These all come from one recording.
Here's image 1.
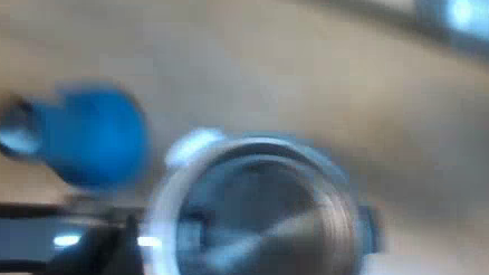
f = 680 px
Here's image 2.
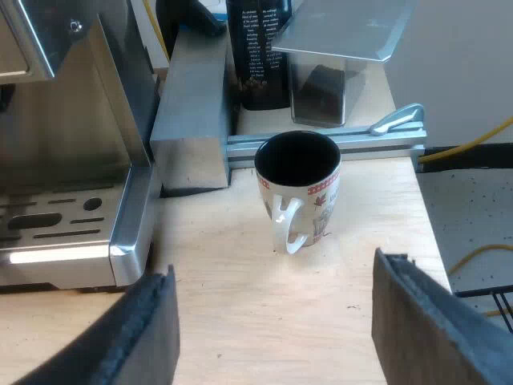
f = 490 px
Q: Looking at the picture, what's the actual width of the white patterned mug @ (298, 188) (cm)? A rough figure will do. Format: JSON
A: {"result_cm": 7}
